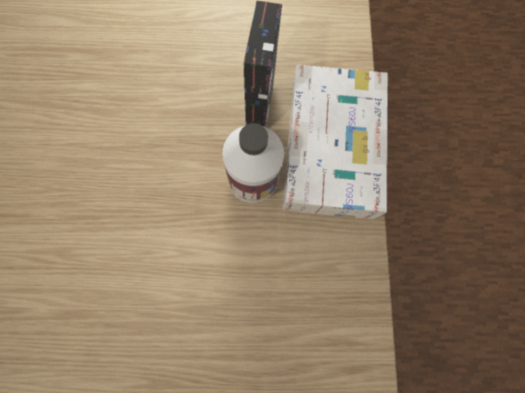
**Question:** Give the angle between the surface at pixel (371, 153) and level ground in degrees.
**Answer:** 0

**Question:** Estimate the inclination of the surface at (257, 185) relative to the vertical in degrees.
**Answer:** 1

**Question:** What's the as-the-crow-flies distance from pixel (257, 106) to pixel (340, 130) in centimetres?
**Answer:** 11.3

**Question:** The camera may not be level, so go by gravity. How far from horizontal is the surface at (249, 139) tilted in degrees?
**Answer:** 0

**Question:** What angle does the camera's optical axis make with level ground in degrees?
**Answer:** 75

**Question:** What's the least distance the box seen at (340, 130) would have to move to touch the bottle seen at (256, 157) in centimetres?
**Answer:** 1.0

